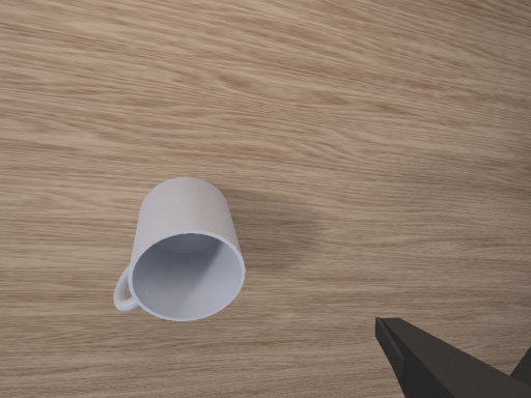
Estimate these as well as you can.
Operator: Gripper vs the spot at pixel column 100, row 36 in the camera picture: move up or move down to point straight at it?
A) down
B) up
Robot: B
Operator: Under 16 centimetres from my fingertips to the mug?
A) Yes
B) No
Robot: B
Operator: Should you shift left or right to be lined up with the spot at pixel column 320, row 273?
A) left
B) right
Robot: B
Operator: Question for the scene: gripper goes 30 centimetres ahead in its facing direction — is the spot at pixel column 191, row 215 still beyond it?
A) Yes
B) No
Robot: B
Operator: Right or left: which way to slide the gripper toward the spot at pixel column 100, row 36?
A) left
B) right
Robot: A
Operator: What is the depth gap between the gripper fingertips and the spot at pixel column 100, row 36, along the approach direction only?
A) 35.8 centimetres
B) 60.1 centimetres
C) 12.7 centimetres
D) 21.3 centimetres
Robot: D
